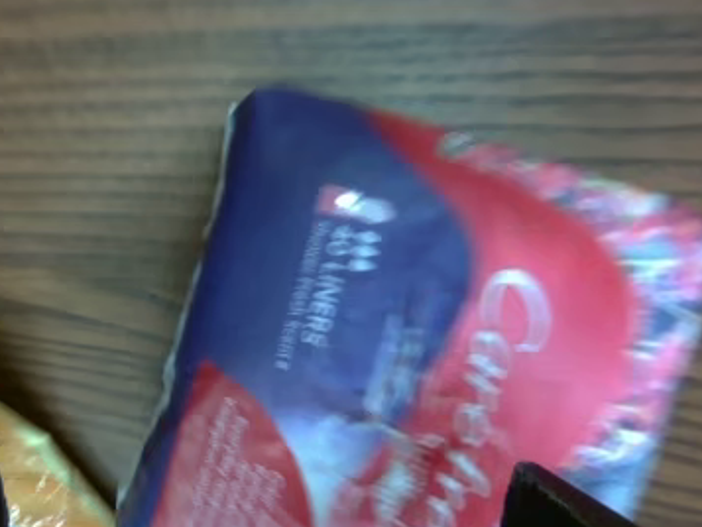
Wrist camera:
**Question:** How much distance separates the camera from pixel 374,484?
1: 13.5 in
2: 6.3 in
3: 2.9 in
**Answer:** 2

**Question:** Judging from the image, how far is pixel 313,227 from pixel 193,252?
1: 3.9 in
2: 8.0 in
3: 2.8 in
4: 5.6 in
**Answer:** 3

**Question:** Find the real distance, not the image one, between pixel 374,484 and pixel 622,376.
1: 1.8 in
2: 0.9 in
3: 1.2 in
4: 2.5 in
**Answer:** 4

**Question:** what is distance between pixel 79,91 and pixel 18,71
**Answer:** 0.8 in.

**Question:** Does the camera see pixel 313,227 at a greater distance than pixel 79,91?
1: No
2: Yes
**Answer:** 1

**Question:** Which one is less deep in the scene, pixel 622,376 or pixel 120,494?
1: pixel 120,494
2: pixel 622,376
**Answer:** 2

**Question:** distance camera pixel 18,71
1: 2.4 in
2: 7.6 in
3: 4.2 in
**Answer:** 2

